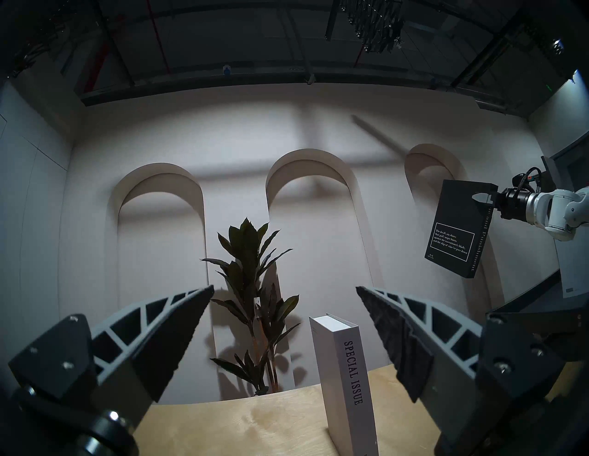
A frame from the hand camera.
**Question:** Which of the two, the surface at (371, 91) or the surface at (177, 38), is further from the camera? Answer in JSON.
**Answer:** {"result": "surface at (177, 38)"}

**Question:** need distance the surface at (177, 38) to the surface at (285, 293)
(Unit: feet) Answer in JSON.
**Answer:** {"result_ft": 13.0}

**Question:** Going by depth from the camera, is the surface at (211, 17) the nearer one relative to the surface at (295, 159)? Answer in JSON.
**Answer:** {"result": false}

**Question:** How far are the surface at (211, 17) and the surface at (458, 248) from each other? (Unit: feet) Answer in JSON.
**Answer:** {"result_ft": 13.5}

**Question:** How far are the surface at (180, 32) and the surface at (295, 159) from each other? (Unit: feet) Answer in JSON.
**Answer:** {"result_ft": 9.6}

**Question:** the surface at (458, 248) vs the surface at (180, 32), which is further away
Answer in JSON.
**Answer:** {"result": "surface at (180, 32)"}

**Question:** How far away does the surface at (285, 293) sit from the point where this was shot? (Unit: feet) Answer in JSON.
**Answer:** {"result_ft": 5.8}

